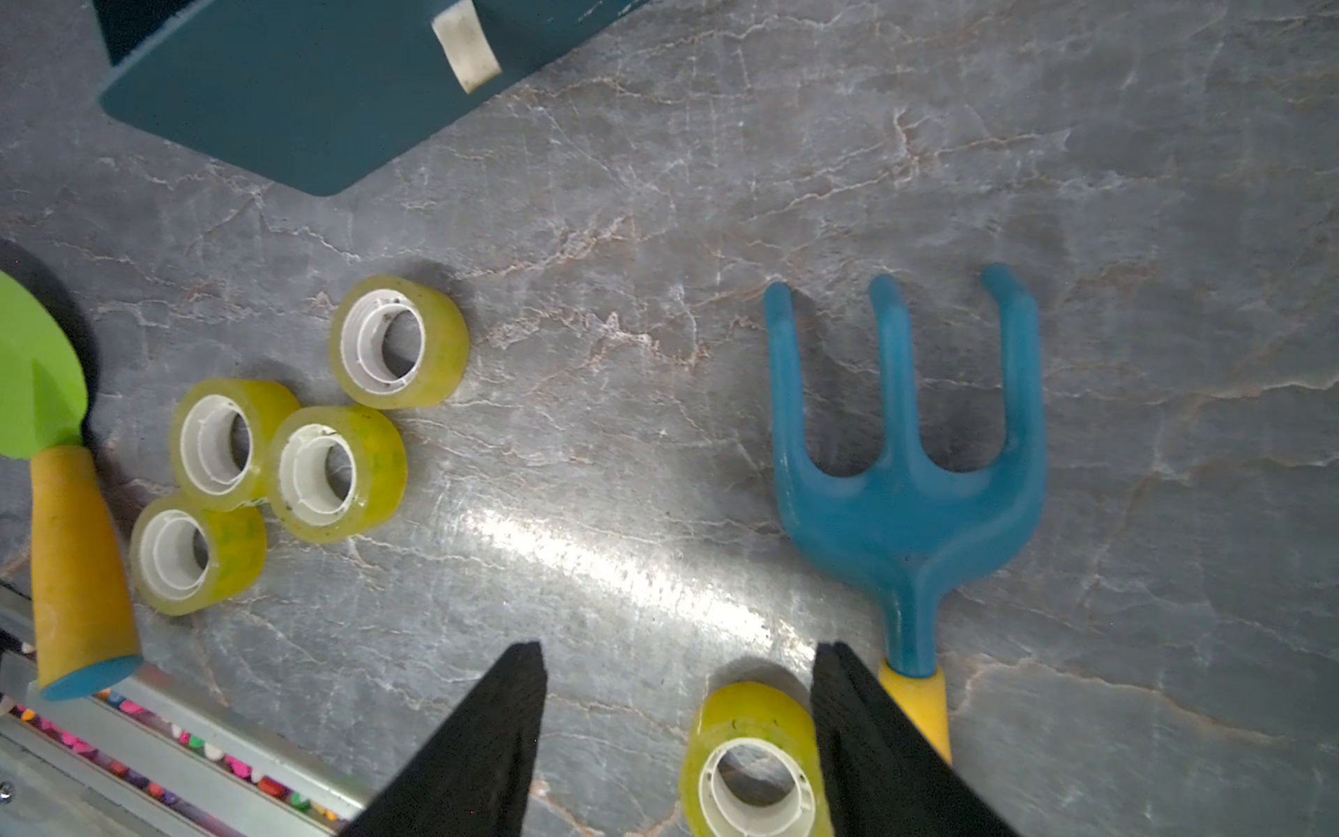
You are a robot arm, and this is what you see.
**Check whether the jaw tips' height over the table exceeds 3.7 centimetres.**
Yes.

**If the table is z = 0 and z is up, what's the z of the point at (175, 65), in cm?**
It's 6.4 centimetres up.

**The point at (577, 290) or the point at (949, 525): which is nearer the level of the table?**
The point at (577, 290) is lower.

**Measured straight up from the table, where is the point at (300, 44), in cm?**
Its height is 5.0 centimetres.

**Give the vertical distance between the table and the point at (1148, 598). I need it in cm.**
It's 0.0 centimetres up.

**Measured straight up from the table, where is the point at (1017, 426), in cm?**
It's 2.1 centimetres up.

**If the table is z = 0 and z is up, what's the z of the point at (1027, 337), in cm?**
It's 2.3 centimetres up.

